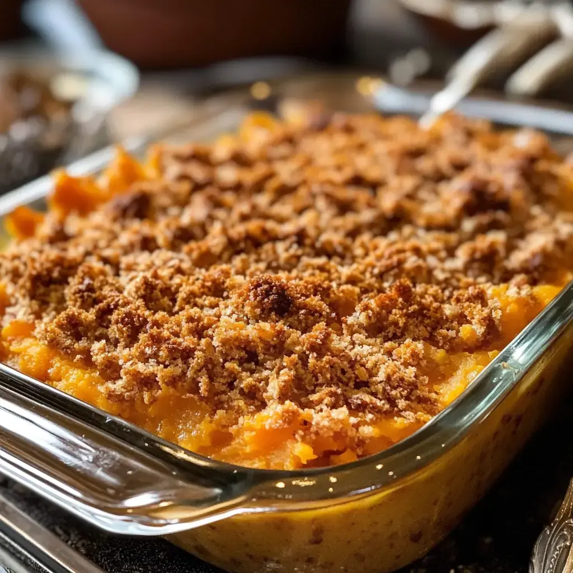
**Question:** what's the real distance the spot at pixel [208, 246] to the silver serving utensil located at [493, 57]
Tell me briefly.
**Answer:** ~241 mm

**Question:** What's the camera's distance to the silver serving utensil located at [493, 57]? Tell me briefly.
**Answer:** Roughly 586 mm from the viewpoint.

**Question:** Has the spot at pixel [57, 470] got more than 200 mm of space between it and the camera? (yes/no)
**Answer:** Yes

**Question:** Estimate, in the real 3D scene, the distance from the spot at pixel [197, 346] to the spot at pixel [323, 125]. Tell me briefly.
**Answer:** It's about 194 mm.

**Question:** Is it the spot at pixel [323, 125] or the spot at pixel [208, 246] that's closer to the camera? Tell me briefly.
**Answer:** The closer one is the spot at pixel [208, 246].

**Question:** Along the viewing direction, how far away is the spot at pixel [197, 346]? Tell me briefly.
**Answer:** Around 400 mm.

